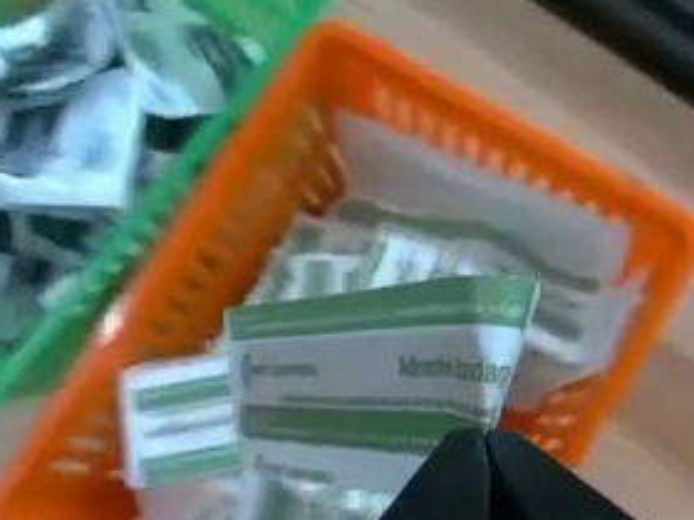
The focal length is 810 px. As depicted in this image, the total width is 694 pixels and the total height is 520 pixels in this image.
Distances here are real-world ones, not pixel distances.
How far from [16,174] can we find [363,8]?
122 mm

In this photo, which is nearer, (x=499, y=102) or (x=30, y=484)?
(x=30, y=484)

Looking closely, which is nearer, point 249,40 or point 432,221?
point 432,221

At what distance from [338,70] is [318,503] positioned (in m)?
0.11

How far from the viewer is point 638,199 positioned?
0.606 feet

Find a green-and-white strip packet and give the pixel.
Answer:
[382,367]

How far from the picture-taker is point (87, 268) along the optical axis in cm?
20.4

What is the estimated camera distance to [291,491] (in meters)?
0.18

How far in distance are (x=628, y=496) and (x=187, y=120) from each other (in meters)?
0.17

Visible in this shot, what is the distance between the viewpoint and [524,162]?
0.659 feet

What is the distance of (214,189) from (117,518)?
0.09 m

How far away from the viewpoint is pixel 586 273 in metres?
0.21

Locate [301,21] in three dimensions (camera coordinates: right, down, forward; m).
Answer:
(-0.011, -0.062, 0.216)

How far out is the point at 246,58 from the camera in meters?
0.27

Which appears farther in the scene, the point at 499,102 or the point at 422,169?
the point at 499,102

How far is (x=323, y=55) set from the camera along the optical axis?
0.21 meters

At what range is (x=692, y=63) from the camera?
235 mm

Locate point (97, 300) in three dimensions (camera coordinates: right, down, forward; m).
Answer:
(-0.063, 0.011, 0.211)

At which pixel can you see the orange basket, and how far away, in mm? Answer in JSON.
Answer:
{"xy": [663, 248], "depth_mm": 187}
